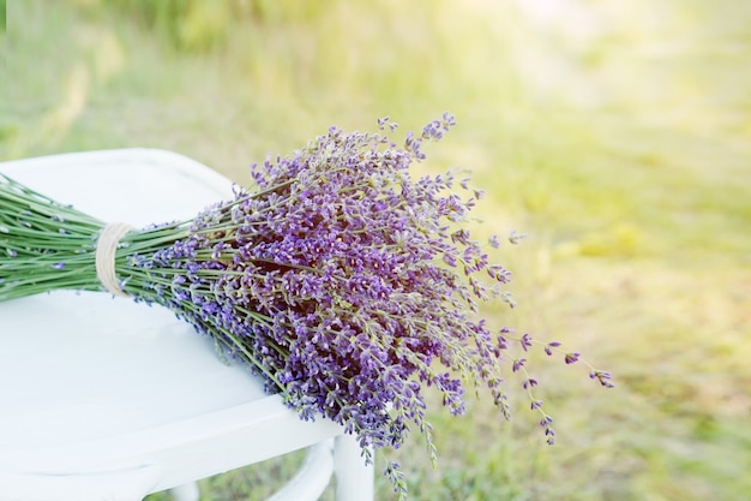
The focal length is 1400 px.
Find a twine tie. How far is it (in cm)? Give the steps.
Pixel: (109, 256)
Edge pixels: (107, 290), (113, 222)
Size in pixels = sqrt((113 - 107)^2 + (290 - 222)^2) = 68 px
Actual size: about 5.0 cm
Depth = focal length * actual size / size in pixels = 1400 * 5.0 / 68 = 102.9 cm
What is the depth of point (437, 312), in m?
0.90
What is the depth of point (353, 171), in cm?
90.6
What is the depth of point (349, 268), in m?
0.90
